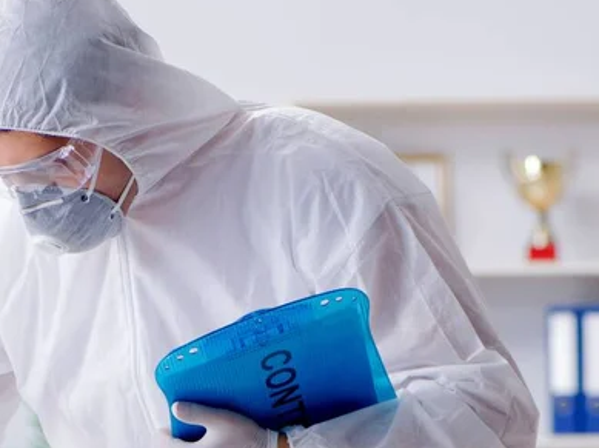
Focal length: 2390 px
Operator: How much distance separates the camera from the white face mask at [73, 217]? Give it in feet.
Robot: about 7.3 ft
